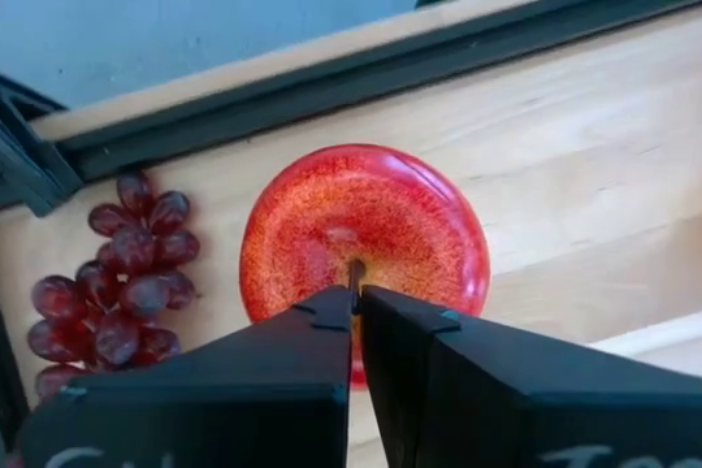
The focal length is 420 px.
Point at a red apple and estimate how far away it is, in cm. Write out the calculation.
Position in the image: (359, 203)
Opposite edges: (244, 234), (480, 227)
Apparent span = √((480 - 244)² + (234 - 227)²) = 236 px
Actual span ≈ 7.2 cm
Distance = focal length · actual span / apparent span = 420 · 7.2 / 236 = 12.8 cm
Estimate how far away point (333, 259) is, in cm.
12.2
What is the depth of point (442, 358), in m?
0.060
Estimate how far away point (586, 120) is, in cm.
20.8
